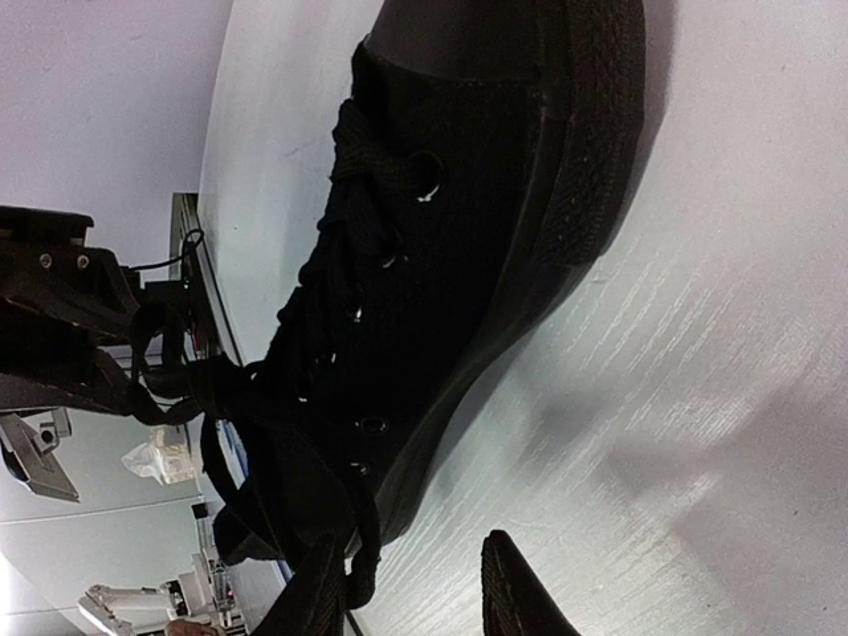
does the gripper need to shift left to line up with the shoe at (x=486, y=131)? No.
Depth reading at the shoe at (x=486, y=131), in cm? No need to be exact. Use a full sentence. The photo places the shoe at (x=486, y=131) at a depth of 8cm.
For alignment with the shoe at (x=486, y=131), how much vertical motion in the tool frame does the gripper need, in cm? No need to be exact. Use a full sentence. The tool-frame vertical offset from the gripper line to the shoe at (x=486, y=131) comes out to 8cm up.
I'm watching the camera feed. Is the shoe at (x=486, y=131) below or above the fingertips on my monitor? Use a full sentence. In the image, the shoe at (x=486, y=131) is above the fingertips.
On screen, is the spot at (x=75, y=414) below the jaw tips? No.
